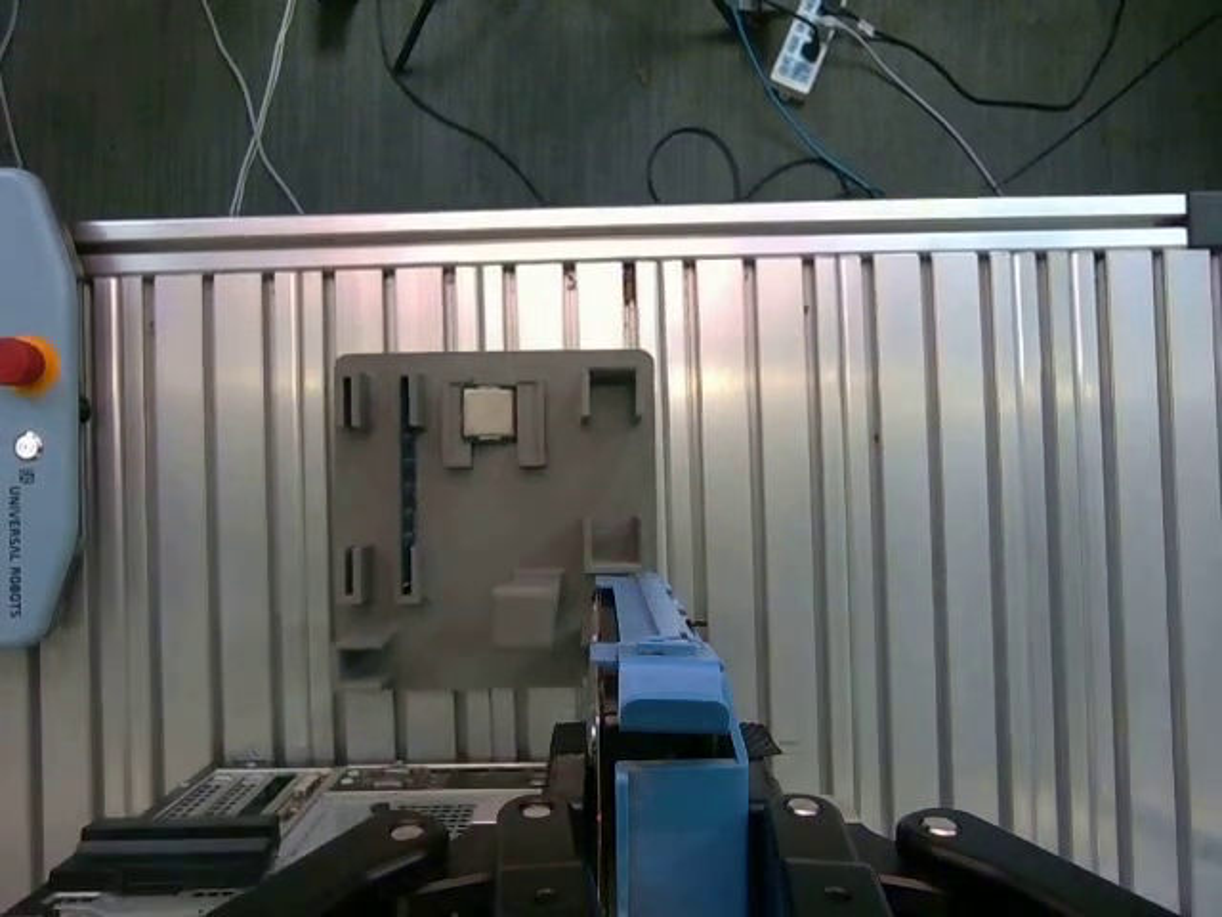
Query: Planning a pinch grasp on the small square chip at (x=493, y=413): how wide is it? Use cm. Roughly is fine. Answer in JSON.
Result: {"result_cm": 3}
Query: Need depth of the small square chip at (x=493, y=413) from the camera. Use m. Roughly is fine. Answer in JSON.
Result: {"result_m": 0.48}
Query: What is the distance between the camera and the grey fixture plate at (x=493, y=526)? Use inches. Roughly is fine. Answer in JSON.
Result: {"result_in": 19}
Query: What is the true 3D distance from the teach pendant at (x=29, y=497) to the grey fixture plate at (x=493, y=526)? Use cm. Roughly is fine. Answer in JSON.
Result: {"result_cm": 28}
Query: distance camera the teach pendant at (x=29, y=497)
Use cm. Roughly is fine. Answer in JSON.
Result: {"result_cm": 46}
